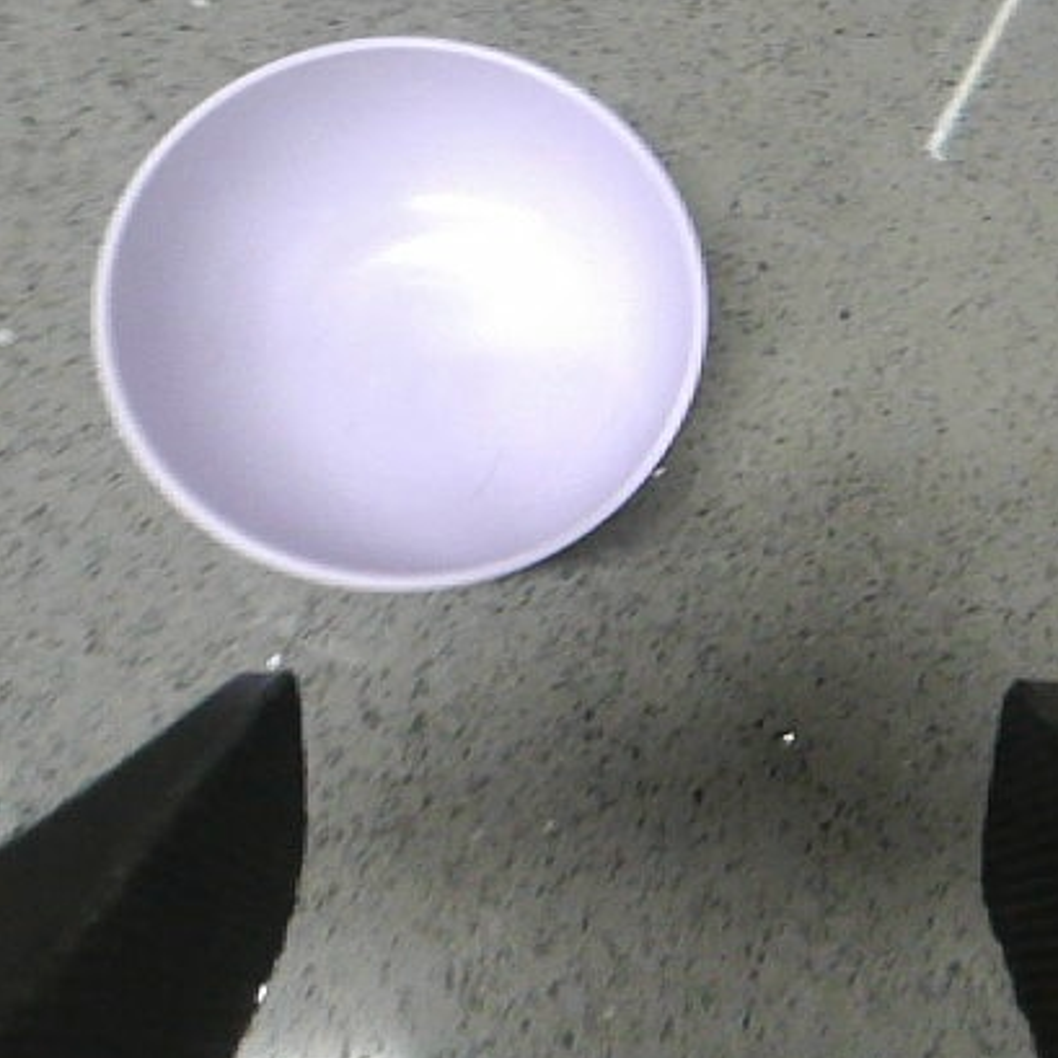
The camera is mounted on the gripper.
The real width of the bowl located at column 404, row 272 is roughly 13.2 cm.
